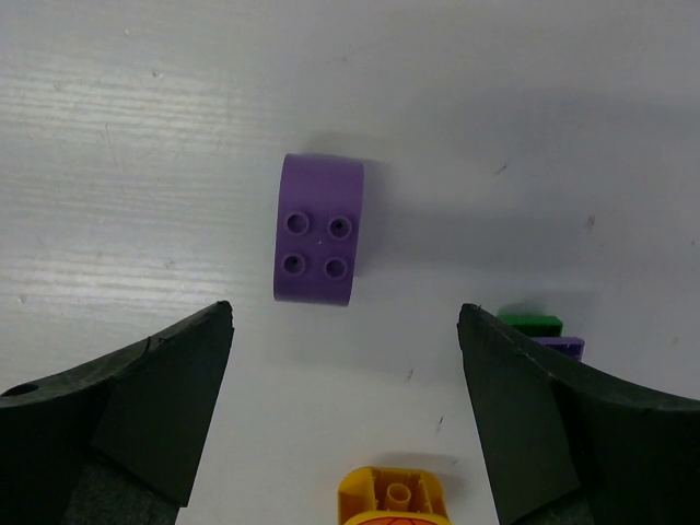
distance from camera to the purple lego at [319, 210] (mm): 163
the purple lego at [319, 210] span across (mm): 31
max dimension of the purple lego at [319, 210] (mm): 58
